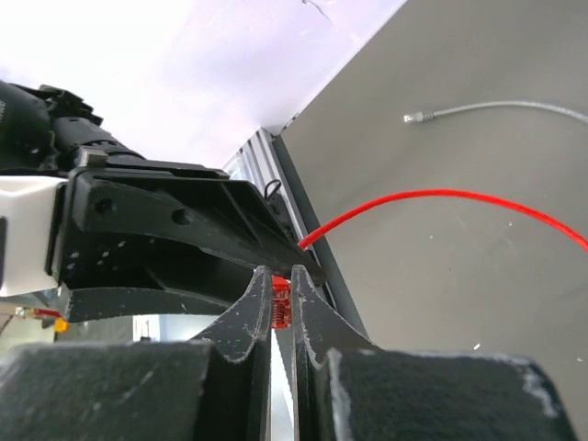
The depth of pixel (457, 228) is 0.451 meters.
The depth of pixel (476, 326) is 0.402 meters.
From the lens, pixel (76, 143) is about 0.217 meters away.
From the lens, pixel (134, 388) is about 0.031 meters away.
Measured from the camera, pixel (383, 177) sits behind pixel (294, 284) by 0.435 meters.
Seen from the camera, pixel (359, 267) lies at a depth of 0.536 meters.
